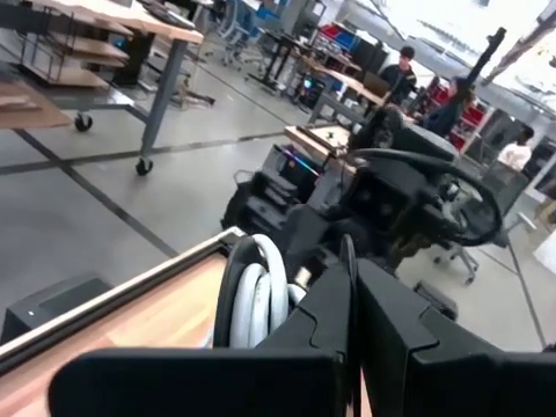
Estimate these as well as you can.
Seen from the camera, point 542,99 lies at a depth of 4.31 m.
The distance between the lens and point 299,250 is 0.28 m.
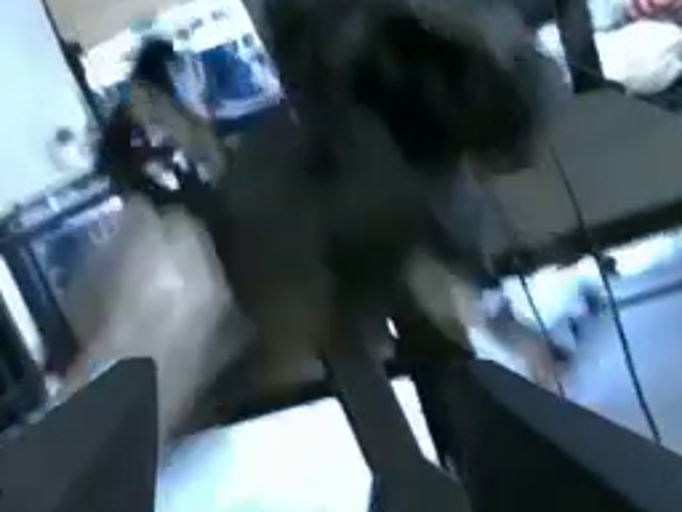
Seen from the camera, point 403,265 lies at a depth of 0.27 m.
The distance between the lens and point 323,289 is 0.27 m.
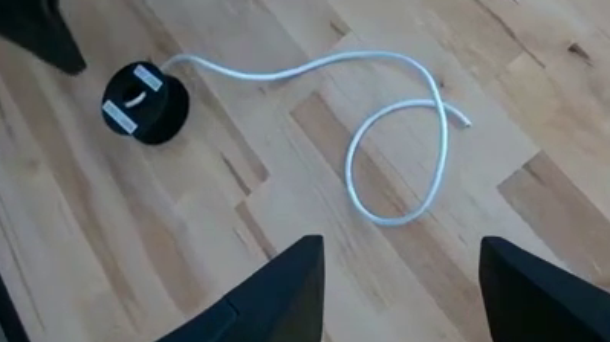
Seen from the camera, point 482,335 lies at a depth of 0.34 m.
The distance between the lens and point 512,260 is 0.09 m.
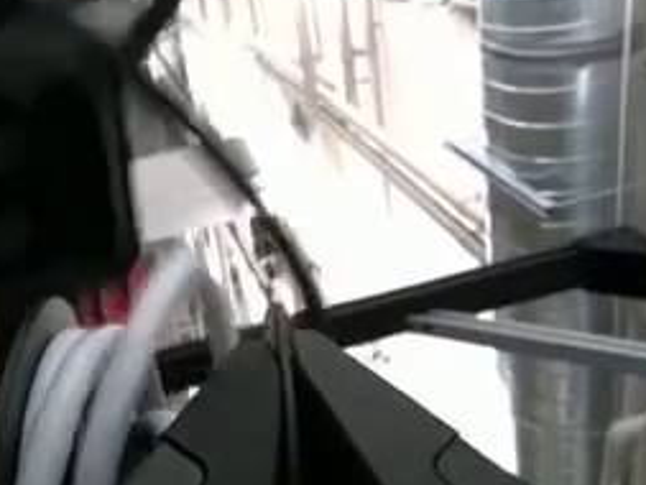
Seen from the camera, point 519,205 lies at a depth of 2.96 m.
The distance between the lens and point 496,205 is 3.07 m.
